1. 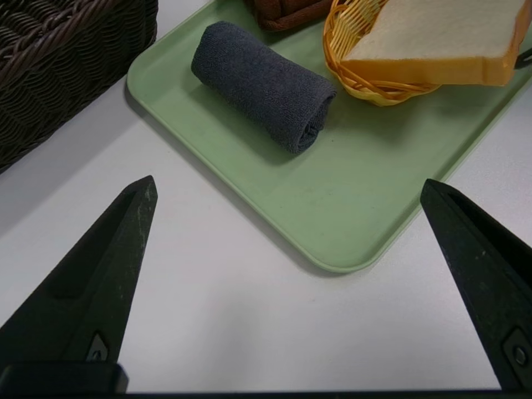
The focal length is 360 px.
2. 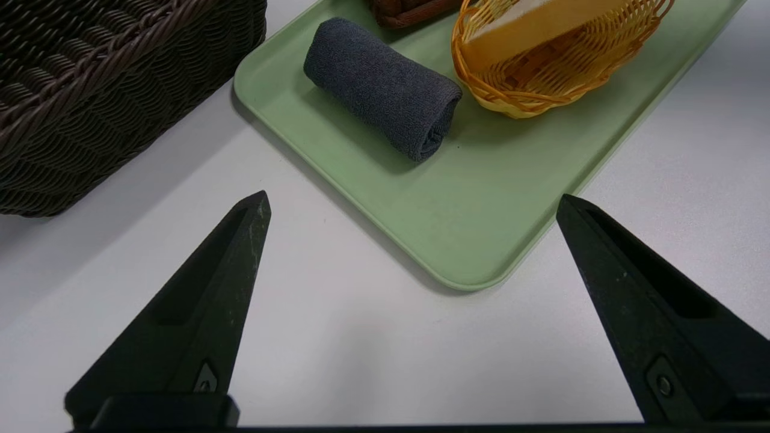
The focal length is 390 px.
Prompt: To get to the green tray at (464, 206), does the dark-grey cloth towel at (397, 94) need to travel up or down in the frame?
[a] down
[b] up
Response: [a] down

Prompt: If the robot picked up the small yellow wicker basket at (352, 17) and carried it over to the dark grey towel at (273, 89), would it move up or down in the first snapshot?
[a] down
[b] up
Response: [a] down

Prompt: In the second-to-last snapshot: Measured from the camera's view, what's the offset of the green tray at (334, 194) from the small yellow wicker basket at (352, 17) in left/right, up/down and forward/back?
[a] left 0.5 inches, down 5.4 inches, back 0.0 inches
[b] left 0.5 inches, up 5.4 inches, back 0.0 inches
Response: [a] left 0.5 inches, down 5.4 inches, back 0.0 inches

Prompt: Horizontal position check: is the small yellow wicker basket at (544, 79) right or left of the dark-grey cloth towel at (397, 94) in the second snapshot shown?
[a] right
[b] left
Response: [a] right

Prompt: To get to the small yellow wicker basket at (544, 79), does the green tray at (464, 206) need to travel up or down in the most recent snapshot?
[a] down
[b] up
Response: [b] up

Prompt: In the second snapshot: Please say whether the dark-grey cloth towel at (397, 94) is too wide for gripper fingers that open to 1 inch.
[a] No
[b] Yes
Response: [b] Yes

